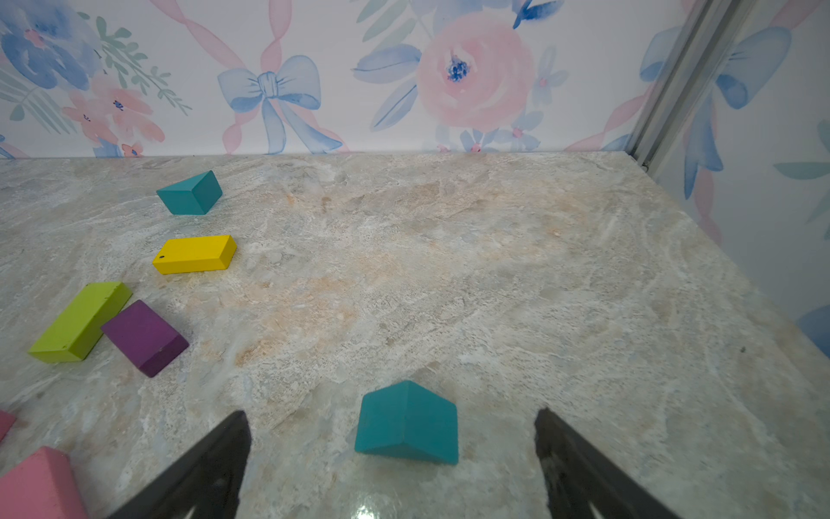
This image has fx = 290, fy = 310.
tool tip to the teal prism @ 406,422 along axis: 34 millimetres
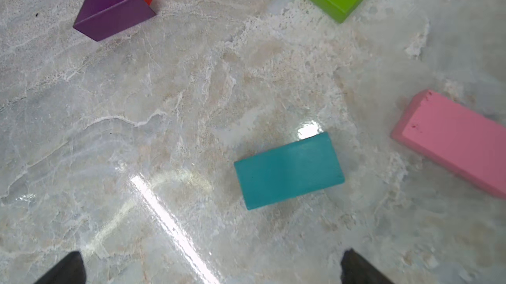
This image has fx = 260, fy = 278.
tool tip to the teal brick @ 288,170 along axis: 68 millimetres
